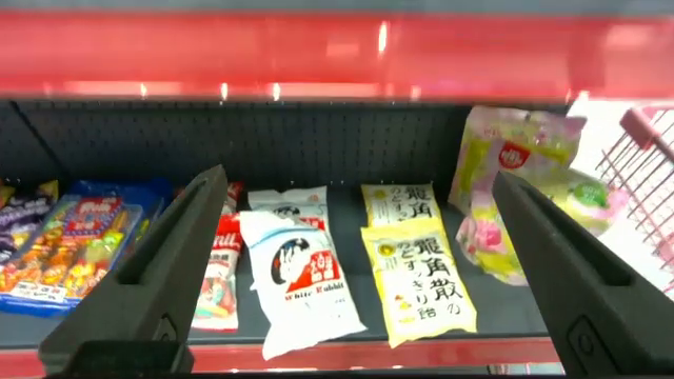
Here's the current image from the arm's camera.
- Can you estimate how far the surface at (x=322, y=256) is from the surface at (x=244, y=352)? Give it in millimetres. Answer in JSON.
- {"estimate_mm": 138}
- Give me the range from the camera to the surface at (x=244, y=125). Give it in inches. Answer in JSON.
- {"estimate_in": 19}
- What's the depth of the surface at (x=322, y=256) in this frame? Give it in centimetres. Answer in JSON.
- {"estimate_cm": 42}
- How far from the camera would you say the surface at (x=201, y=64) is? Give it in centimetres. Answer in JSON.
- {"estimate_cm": 16}
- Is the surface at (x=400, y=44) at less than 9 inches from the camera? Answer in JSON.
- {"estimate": true}
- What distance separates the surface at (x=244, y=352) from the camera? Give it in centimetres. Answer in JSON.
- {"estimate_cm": 39}
